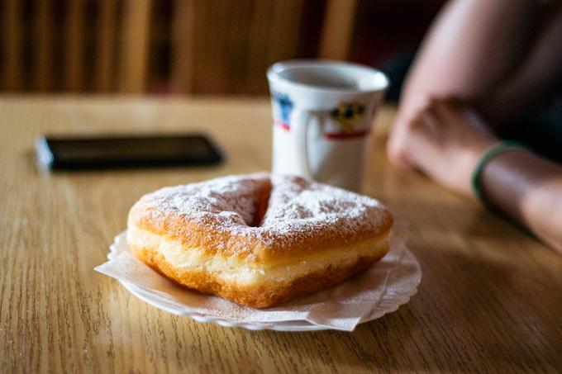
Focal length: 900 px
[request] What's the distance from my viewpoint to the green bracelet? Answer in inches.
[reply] Somewhere near 26.9 inches.
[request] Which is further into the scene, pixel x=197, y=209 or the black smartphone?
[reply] It would be the black smartphone.
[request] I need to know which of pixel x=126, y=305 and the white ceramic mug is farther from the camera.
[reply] The more distant is the white ceramic mug.
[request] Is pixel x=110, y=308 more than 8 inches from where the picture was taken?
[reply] Yes.
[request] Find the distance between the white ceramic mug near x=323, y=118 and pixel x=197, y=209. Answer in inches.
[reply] 5.9 inches
